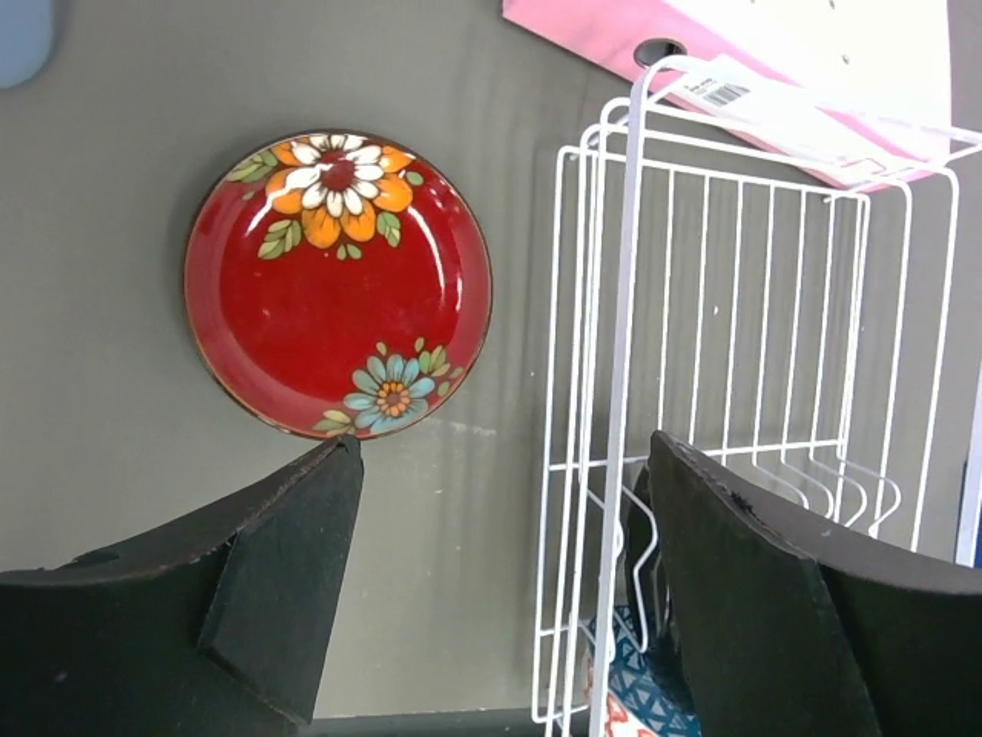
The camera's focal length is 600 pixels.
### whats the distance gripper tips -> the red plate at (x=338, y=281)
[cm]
19.9 cm

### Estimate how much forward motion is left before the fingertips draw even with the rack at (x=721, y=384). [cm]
19.6 cm

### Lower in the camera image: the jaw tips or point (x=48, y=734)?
Point (x=48, y=734)

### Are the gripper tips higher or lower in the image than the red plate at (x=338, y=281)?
Lower

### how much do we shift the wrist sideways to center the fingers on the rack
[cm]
Right: 16.2 cm

